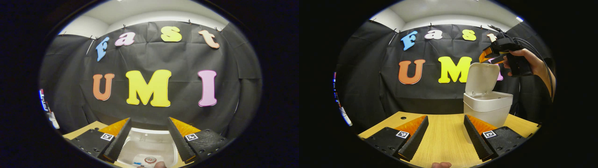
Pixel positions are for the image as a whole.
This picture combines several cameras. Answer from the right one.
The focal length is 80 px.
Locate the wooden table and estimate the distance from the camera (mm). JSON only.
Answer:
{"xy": [444, 137], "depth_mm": 303}

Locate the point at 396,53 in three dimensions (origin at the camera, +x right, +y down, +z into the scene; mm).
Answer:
(-560, -414, 602)

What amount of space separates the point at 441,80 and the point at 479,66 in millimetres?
397

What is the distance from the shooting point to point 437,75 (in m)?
0.64

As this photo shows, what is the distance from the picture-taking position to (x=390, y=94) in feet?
1.93

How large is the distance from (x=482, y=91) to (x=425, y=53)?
2.057 ft

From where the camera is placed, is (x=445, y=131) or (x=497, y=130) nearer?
(x=497, y=130)

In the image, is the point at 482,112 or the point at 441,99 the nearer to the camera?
the point at 482,112

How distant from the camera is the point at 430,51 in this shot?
642 millimetres

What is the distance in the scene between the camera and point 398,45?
0.60 metres

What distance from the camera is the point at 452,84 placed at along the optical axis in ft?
2.09

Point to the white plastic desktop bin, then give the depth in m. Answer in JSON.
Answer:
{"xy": [488, 108], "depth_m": 0.192}

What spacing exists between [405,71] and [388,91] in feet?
1.00

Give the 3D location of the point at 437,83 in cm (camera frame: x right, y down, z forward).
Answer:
(-8.8, -2.7, 63.2)

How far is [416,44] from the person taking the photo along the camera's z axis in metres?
0.63

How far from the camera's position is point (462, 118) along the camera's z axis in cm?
52.9

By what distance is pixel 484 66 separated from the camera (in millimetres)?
289

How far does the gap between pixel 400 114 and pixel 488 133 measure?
2.347ft

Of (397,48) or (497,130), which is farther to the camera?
(397,48)
